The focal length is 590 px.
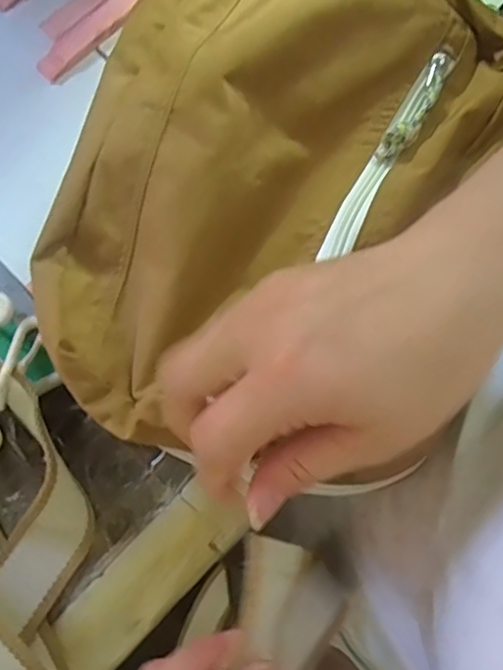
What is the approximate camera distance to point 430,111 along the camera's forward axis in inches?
12.76

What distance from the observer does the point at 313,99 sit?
31.4cm

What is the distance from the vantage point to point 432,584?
0.749ft

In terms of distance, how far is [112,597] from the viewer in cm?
30.0

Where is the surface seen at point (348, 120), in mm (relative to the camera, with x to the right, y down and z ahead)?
(52, -113, 325)

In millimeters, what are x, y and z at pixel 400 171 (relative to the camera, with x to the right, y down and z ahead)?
(79, -85, 320)

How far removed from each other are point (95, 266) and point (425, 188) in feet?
0.560

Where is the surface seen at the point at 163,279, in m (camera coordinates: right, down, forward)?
(-0.042, -0.025, 0.285)

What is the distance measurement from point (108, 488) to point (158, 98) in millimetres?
197

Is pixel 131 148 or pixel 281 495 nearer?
pixel 281 495

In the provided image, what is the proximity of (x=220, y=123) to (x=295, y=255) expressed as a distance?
7.2 centimetres

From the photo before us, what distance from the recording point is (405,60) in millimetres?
328

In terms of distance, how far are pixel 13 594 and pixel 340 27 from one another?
332 mm

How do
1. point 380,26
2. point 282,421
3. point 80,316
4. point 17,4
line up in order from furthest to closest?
point 17,4
point 380,26
point 80,316
point 282,421

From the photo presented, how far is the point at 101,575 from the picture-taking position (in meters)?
0.302

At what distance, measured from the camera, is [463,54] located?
1.098 ft

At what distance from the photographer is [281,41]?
0.298m

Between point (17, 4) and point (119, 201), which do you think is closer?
point (119, 201)

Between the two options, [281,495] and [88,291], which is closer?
[281,495]

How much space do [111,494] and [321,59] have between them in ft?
0.817

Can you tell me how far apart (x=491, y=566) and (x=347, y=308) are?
102 millimetres

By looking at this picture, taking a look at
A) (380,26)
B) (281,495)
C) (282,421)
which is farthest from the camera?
(380,26)

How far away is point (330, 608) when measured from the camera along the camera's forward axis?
0.327m
